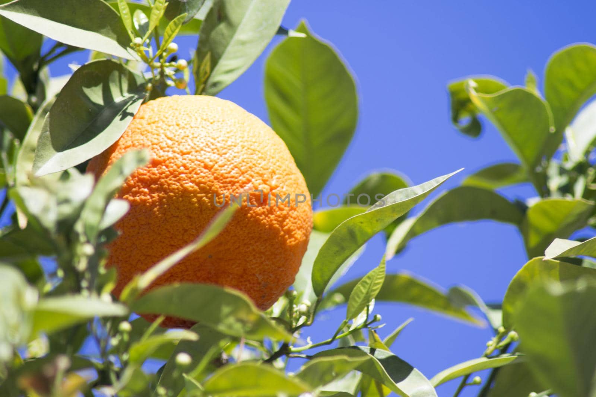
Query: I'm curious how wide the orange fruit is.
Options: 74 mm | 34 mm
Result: 74 mm
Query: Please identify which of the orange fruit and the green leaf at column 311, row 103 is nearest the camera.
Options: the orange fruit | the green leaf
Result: the orange fruit
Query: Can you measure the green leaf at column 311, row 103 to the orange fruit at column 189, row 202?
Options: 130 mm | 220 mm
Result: 130 mm
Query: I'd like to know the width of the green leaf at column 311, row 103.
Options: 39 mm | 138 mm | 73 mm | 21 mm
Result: 39 mm
